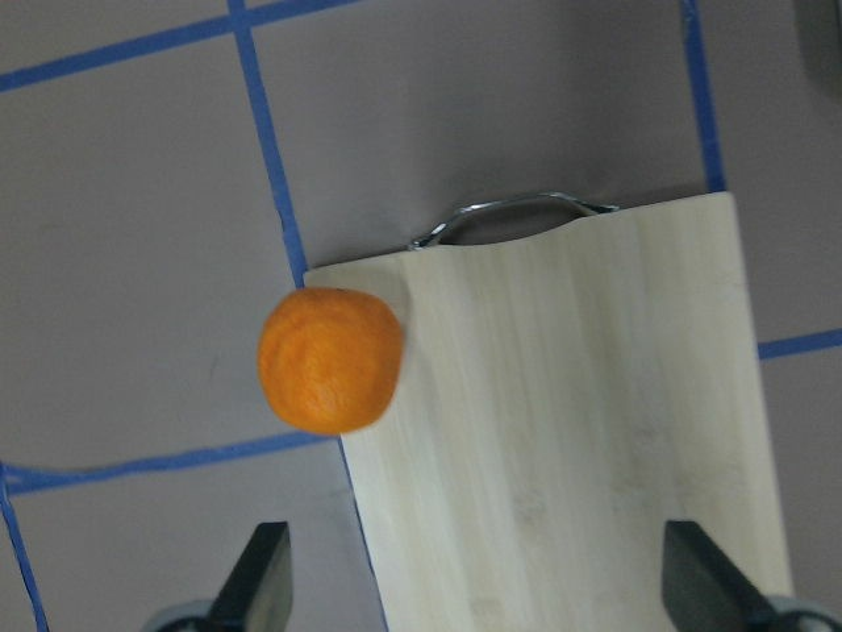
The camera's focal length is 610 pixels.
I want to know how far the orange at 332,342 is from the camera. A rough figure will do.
roughly 28 cm
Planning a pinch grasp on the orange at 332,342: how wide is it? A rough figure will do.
roughly 7 cm
